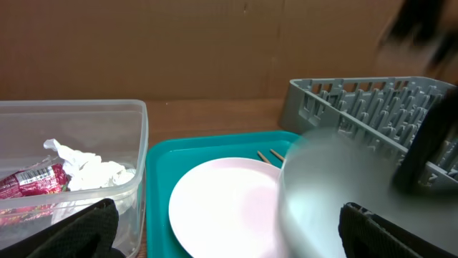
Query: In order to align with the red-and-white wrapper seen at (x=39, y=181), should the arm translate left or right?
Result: Left, that's it.
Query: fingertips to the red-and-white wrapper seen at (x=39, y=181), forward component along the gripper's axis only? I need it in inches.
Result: 5.6 in forward.
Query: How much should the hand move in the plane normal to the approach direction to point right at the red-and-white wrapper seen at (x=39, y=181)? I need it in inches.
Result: You'd move 8.8 in to the left and 4.0 in down.
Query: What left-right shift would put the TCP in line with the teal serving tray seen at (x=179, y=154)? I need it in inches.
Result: About 3.4 in to the left, I think.
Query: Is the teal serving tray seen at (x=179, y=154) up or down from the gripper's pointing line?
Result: To aim directly at the teal serving tray seen at (x=179, y=154), the end effector must shift, in its own frame, down.
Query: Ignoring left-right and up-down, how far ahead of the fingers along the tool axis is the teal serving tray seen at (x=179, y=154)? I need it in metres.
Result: 0.270 m from the fingertips.
